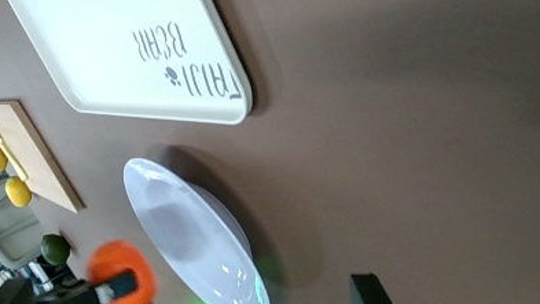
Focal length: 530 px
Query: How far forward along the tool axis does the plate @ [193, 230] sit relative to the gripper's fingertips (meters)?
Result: Approx. 0.422 meters.
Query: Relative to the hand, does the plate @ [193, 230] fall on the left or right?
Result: That's left.
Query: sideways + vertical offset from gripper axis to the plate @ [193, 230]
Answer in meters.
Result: Go 0.025 meters left and 0.150 meters down.
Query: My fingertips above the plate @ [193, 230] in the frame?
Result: No.
